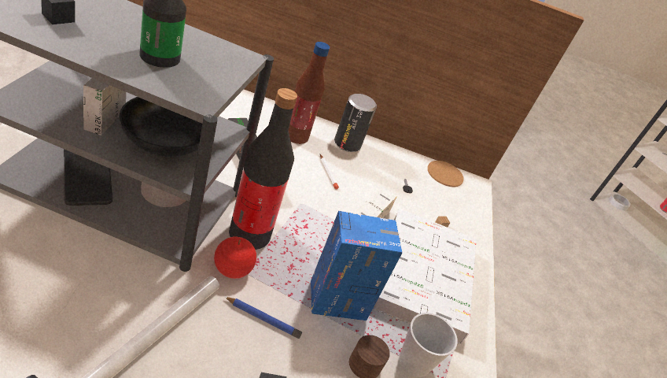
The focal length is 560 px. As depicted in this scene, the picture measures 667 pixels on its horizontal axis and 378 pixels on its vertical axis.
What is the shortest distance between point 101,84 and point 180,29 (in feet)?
0.513

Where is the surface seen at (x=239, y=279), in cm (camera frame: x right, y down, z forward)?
(-15.6, 14.9, 93.0)

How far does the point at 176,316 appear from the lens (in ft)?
2.684

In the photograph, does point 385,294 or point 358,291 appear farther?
point 385,294

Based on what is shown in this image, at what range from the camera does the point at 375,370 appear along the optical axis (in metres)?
0.839

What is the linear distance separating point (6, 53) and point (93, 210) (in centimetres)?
164.6

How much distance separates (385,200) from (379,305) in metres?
0.241

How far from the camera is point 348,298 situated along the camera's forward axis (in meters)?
0.895

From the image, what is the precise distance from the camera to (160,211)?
3.198 ft

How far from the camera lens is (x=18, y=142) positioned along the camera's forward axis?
1.022 meters

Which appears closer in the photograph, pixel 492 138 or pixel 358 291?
pixel 358 291

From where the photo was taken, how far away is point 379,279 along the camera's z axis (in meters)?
0.870

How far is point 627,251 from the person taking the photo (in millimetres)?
2386

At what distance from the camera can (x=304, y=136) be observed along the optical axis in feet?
4.111

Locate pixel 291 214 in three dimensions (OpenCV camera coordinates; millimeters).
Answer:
(-81, 49, 1081)

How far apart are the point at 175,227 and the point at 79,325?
0.743 feet

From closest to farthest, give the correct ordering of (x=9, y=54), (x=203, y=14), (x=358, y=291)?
(x=358, y=291) → (x=203, y=14) → (x=9, y=54)

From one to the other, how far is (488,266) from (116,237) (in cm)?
70.4

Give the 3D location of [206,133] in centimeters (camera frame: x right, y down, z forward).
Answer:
(-16.7, -7.3, 73.5)

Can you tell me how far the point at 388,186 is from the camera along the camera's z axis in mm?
1237

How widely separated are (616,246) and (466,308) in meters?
1.719

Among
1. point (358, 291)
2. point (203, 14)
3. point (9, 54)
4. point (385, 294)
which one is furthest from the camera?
point (9, 54)

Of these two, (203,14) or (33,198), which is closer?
(33,198)
